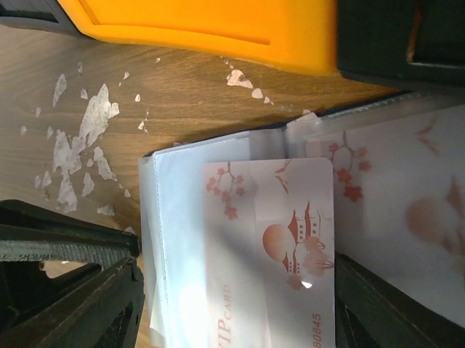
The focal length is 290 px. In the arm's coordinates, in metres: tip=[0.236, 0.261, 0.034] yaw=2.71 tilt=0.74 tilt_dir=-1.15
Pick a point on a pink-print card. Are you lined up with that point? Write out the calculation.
Pink-print card: pixel (269, 217)
Spot straight below the gripper: (247, 266)
Gap right in the image ≈ 0.009 m
Gap up in the image ≈ 0.019 m
Image right, in the arm's axes = (cos(yaw), sin(yaw)) = (cos(2.71), sin(2.71)) = (-0.908, 0.418)
Image up, in the arm's axes = (-sin(yaw), cos(yaw)) = (-0.418, -0.908)
Move = gap right × image right + gap up × image up = 0.009 × (-0.908, 0.418) + 0.019 × (-0.418, -0.908) = (-0.016, -0.013) m
Target = tip + move = (0.236, 0.261) + (-0.016, -0.013) = (0.220, 0.248) m
Length of the move = √((-0.016)² + (-0.013)²) = 0.021 m
Lined up (within 0.02 m)? 0.021 ≥ 0.02, so no
